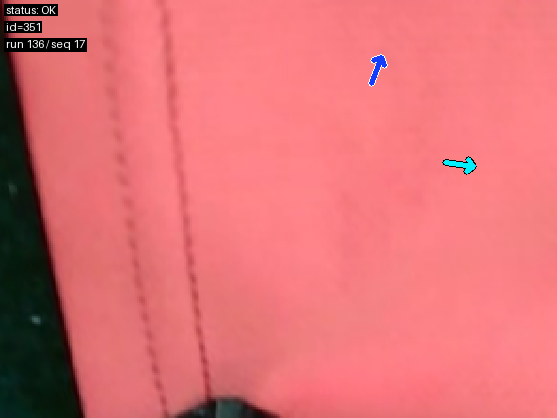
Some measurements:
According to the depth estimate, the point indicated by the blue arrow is 12.2 centimeters from the camera.
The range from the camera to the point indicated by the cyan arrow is 12.7 centimeters.
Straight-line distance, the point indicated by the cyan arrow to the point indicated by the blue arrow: 2.1 centimeters.
